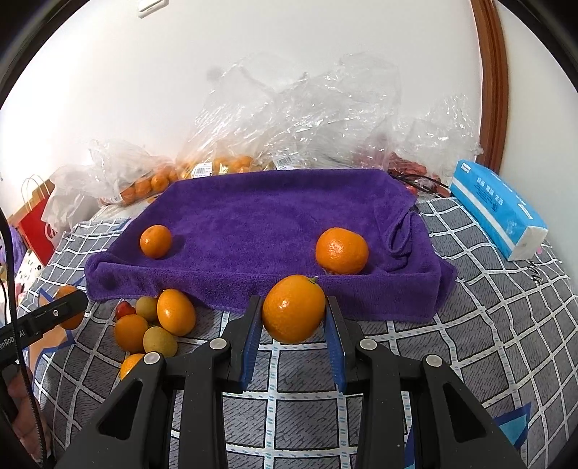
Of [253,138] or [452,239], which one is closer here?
[452,239]

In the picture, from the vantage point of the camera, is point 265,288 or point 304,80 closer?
point 265,288

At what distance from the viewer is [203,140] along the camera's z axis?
366 millimetres

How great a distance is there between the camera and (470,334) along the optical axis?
11.8cm

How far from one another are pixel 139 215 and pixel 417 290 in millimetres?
318

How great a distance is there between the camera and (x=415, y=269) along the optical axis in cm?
16.3

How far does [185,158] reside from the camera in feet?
1.280

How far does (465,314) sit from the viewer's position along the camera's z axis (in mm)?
134

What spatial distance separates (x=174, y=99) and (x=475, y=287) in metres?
0.600

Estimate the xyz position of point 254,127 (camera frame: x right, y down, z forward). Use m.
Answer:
(-0.069, -0.212, 0.354)

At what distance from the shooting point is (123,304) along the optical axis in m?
0.151

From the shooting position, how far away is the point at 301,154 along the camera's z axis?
32.3cm

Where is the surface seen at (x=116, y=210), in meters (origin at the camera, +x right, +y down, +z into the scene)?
(-0.375, -0.074, 0.357)

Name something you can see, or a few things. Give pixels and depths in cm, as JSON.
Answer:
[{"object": "oval orange kumquat-like fruit", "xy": [293, 308], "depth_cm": 9.7}, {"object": "folded purple towel", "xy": [271, 224], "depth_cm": 25.5}]

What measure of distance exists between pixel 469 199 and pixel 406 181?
10.4cm

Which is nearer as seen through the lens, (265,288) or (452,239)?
(265,288)

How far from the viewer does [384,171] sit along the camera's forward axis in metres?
0.278

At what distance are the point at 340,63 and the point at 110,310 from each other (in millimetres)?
366
